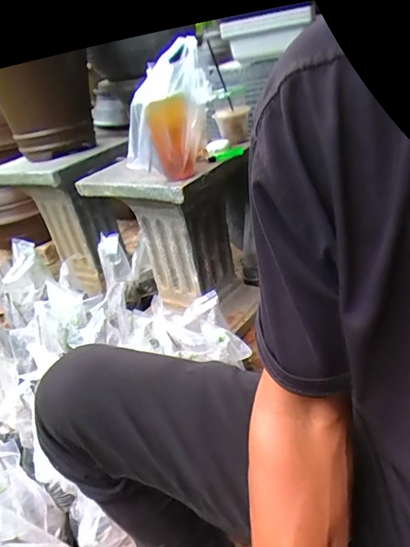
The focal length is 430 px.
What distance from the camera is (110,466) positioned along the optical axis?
390 mm

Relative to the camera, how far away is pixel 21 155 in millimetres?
1362

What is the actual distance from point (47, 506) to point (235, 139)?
828 millimetres

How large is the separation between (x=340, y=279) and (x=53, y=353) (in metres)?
0.808

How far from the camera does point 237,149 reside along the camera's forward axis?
3.115 feet

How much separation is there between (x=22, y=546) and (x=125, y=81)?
1366 millimetres

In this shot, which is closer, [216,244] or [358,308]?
[358,308]

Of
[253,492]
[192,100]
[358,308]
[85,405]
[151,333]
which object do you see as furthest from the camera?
[151,333]

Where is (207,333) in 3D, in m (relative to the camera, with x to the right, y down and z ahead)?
(0.004, 0.112, 0.808)

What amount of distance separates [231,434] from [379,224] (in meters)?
0.250

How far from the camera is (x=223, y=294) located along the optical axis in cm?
112.3

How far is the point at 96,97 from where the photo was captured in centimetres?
194.0

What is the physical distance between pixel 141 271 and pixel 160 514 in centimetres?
87.1

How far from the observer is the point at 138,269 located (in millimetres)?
1258

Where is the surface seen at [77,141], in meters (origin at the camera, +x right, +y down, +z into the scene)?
(-0.379, -0.395, 1.288)

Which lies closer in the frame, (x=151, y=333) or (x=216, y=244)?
(x=151, y=333)

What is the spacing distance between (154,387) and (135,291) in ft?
2.815

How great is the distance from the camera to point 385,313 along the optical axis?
0.796ft

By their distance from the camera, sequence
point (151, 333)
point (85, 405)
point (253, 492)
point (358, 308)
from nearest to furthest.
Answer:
point (358, 308)
point (253, 492)
point (85, 405)
point (151, 333)

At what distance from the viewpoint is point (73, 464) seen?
1.319 feet

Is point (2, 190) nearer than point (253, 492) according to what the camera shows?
No

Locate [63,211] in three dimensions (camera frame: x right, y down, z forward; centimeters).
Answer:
(-45.0, -19.7, 137.8)

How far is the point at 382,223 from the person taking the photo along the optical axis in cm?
22.3
